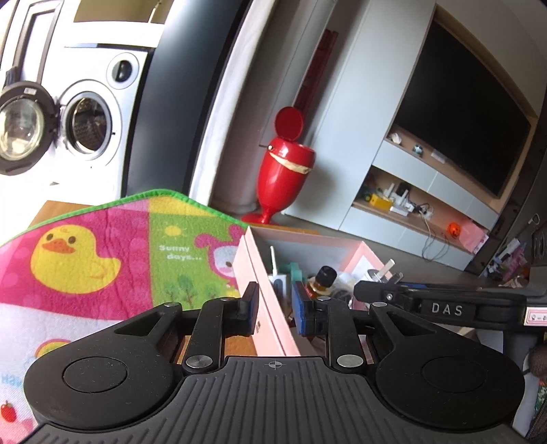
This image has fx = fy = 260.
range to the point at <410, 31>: 114.0 cm
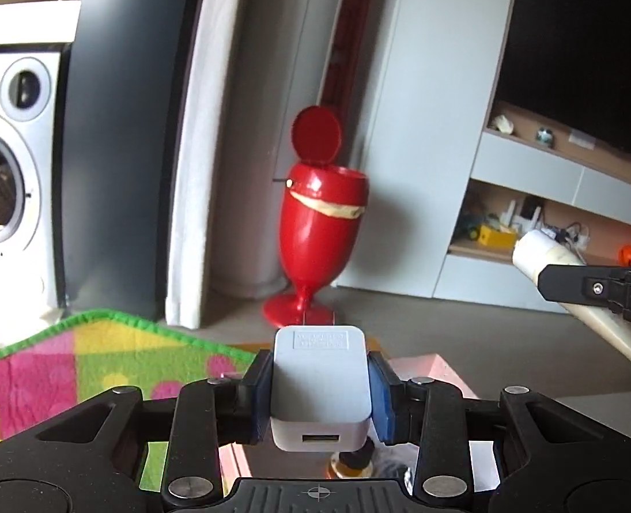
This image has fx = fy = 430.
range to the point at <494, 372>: 143.8 cm
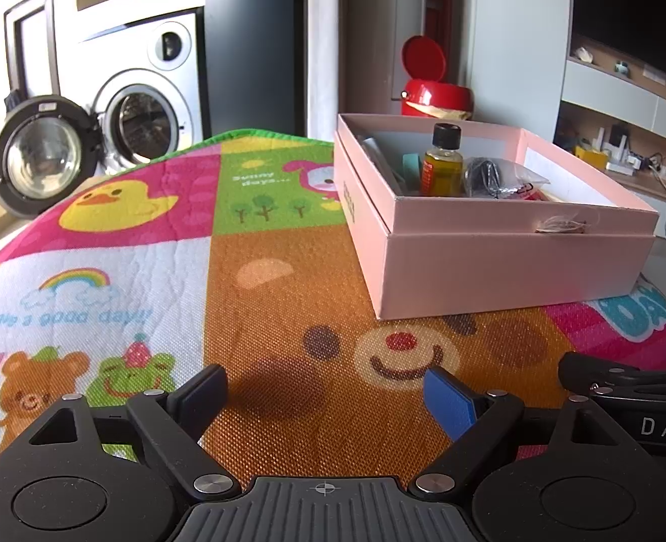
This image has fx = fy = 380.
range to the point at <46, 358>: 15.5 cm
